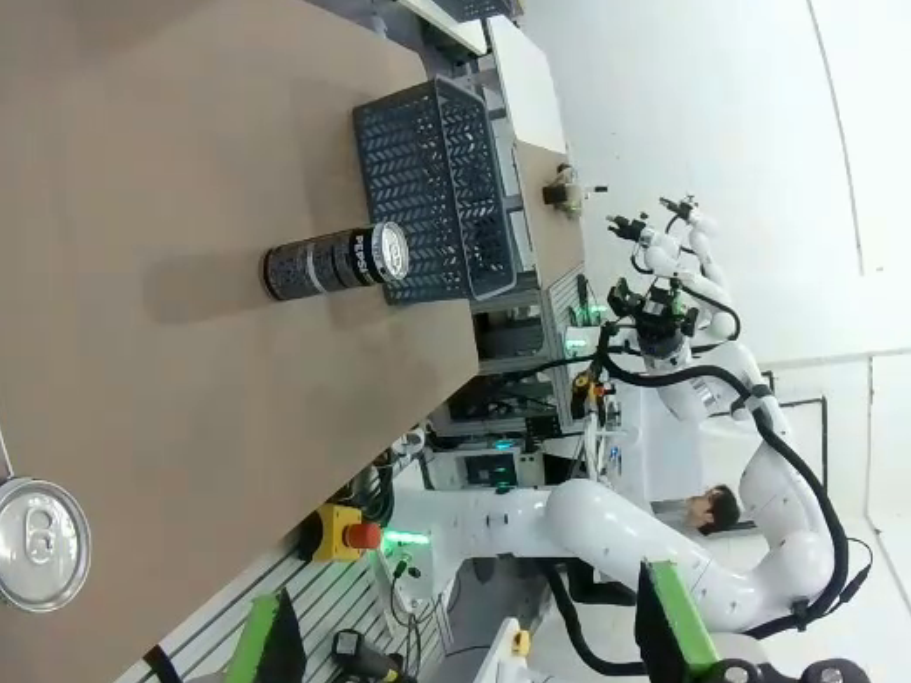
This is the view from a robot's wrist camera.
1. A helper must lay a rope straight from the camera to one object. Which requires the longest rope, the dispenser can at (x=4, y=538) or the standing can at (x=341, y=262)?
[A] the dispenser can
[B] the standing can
B
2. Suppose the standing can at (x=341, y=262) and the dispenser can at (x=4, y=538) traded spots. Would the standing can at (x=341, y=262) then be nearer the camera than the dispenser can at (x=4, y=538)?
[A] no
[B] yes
B
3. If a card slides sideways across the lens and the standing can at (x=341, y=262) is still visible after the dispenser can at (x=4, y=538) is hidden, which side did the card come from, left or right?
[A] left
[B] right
A
